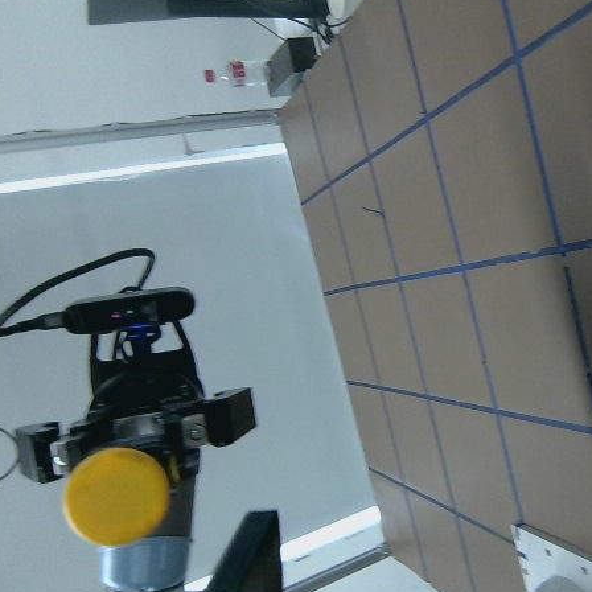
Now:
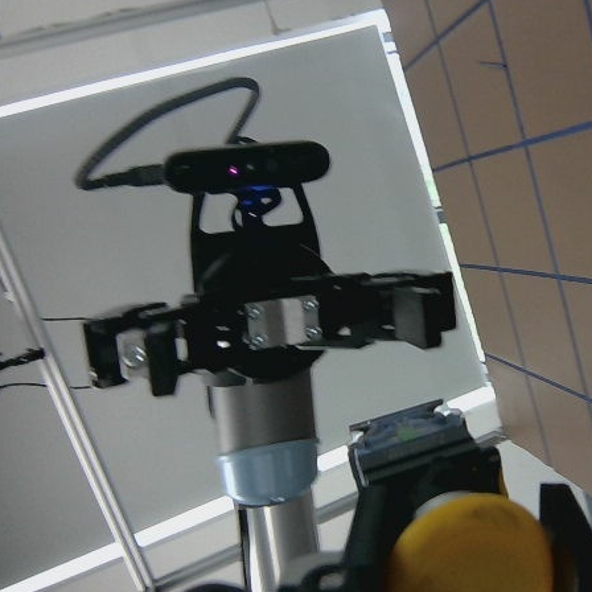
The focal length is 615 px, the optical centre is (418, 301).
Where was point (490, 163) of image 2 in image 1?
[372, 293]
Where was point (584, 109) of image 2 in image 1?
[441, 257]
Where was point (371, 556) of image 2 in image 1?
on the gripper
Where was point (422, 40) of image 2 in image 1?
[317, 182]
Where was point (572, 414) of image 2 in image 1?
[443, 527]
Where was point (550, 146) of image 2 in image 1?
[417, 284]
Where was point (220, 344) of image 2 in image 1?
moved
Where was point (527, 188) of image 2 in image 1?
[401, 317]
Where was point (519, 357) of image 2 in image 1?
[399, 471]
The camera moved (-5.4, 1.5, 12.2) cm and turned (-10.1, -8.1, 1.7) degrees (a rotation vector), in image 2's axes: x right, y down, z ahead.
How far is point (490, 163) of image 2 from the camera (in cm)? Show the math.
Same point in image 1: (372, 293)
Lens distortion: small
With the camera's turn undone = (372, 293) rotated by (10.1, 8.1, -1.7) degrees = (457, 183)
Disparity in x = 457 - 490 = -33 px
Pixels from centre = 457 - 418 = 39 px
Depth = (focal length * move right - pixels from centre * move ahead) / disparity = (615 * (-5.4) - 39 * 12.2) / (-33) = (-3321 - 475.8) / (-33) = -3796.8 / (-33) = 115.1 cm
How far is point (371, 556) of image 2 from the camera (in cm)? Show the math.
Same point in image 1: it moves with the camera, so can't triangulate
Depth by eye ~ 12.4 cm
